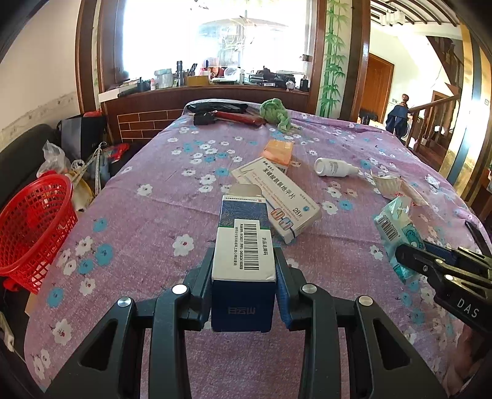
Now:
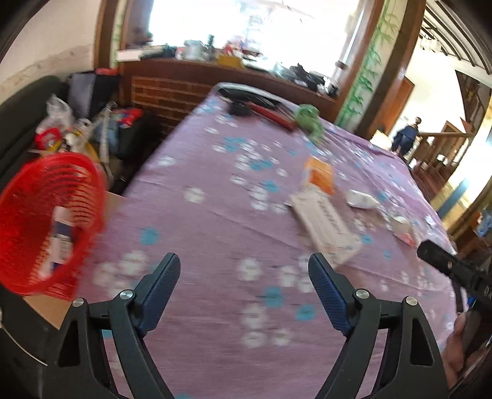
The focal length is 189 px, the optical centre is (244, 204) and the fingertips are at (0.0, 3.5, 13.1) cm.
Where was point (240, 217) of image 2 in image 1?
[182, 201]
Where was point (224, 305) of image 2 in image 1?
[149, 280]
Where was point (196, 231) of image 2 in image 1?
[138, 217]
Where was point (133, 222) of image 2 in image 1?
[90, 217]
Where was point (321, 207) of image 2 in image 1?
[265, 174]
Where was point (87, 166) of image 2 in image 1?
[62, 180]
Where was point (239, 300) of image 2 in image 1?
[165, 274]
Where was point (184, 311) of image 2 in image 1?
[114, 286]
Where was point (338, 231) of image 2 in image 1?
[288, 195]
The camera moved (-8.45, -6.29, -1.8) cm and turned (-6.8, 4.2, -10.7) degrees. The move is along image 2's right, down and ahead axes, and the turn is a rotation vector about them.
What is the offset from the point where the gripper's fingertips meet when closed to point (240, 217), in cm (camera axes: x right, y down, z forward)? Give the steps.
Same point in image 1: (182, 201)
Lens distortion: small
With the camera's turn undone = (182, 201) rotated by (6.8, -4.2, 10.7) degrees = (169, 165)
Shift in x = 169 − 240 = -71 px
Pixels from centre = 169 − 244 = -75 px
Depth = (focal length × move right − pixels from centre × move ahead) / shift = (189 × (-8.45) − (-75) × (-1.8)) / (-71) = (-1597.05 − 135) / (-71) = -1732.05 / (-71) = 24.4 cm
Right of the camera = (x − centre x) × depth / focal length = (240 − 244) × 24.4 / 189 = -0.5 cm
Down from the camera = (y − centre y) × depth / focal length = (217 − 204) × 24.4 / 189 = 1.7 cm
From the fingertips = (right, down, depth) − fingertips = (-0.5, 1.7, 24.4) − (0.0, 3.5, 13.1) = (-0.5, -1.8, 11.3) cm
Between the fingers? no
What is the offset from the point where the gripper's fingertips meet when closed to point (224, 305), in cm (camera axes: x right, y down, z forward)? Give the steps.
Same point in image 1: (149, 280)
Lens distortion: too large to triangulate
Estimated depth ≈ 15.9 cm
Right of the camera ≈ -1.9 cm
Down from the camera ≈ 9.6 cm
From the fingertips = (right, down, depth) − fingertips = (-1.9, 9.6, 15.9) − (0.0, 3.5, 13.1) = (-1.9, 6.1, 2.8) cm
Between the fingers? no
